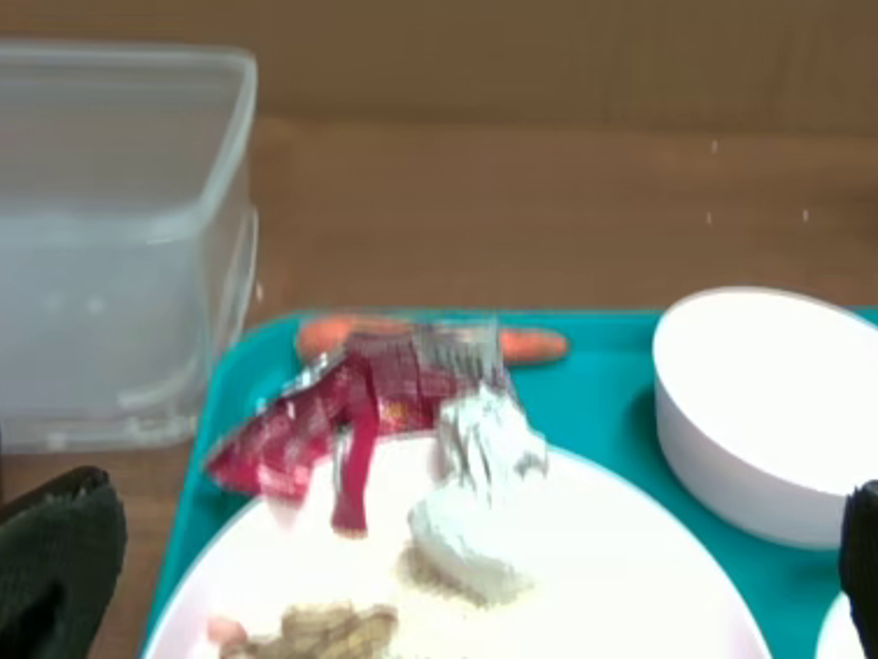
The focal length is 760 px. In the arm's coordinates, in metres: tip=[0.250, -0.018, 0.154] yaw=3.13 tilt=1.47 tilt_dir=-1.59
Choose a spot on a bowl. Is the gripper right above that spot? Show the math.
Bowl: pixel (804, 406)
Going straight down, the gripper lands: below the image
Offset right in the image ≈ 0.162 m
Offset up in the image ≈ 0.192 m
Image right, in the arm's axes = (cos(yaw), sin(yaw)) = (cos(3.13), sin(3.13)) = (-1.000, 0.012)
Image up, in the arm's axes = (-sin(yaw), cos(yaw)) = (-0.012, -1.000)
Move = offset right × image right + offset up × image up = 0.162 × (-1.000, 0.012) + 0.192 × (-0.012, -1.000) = (-0.164, -0.190) m
New position = tip + move = (0.250, -0.018) + (-0.164, -0.190) = (0.086, -0.208) m
Length of the move = √((-0.164)² + (-0.190)²) = 0.251 m
Lined up (within 0.02 m)? 0.251 ≥ 0.02, so no
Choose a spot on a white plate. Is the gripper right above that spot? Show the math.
White plate: pixel (629, 550)
Going straight down, the gripper lands: below the image
Offset right in the image ≈ 0.067 m
Offset up in the image ≈ 0.108 m
Image right, in the arm's axes = (cos(yaw), sin(yaw)) = (cos(3.13), sin(3.13)) = (-1.000, 0.012)
Image up, in the arm's axes = (-sin(yaw), cos(yaw)) = (-0.012, -1.000)
Move = offset right × image right + offset up × image up = 0.067 × (-1.000, 0.012) + 0.108 × (-0.012, -1.000) = (-0.068, -0.107) m
New position = tip + move = (0.250, -0.018) + (-0.068, -0.107) = (0.182, -0.125) m
Length of the move = √((-0.068)² + (-0.107)²) = 0.127 m
Lined up (within 0.02 m)? 0.127 ≥ 0.02, so no
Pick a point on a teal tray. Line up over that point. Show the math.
Teal tray: pixel (588, 394)
Going straight down, the gripper lands: below the image
Offset right in the image ≈ 0.064 m
Offset up in the image ≈ 0.200 m
Image right, in the arm's axes = (cos(yaw), sin(yaw)) = (cos(3.13), sin(3.13)) = (-1.000, 0.012)
Image up, in the arm's axes = (-sin(yaw), cos(yaw)) = (-0.012, -1.000)
Move = offset right × image right + offset up × image up = 0.064 × (-1.000, 0.012) + 0.200 × (-0.012, -1.000) = (-0.066, -0.199) m
New position = tip + move = (0.250, -0.018) + (-0.066, -0.199) = (0.184, -0.217) m
Length of the move = √((-0.066)² + (-0.199)²) = 0.210 m
Lined up before moving (within 0.02 m)? 0.210 ≥ 0.02, so no
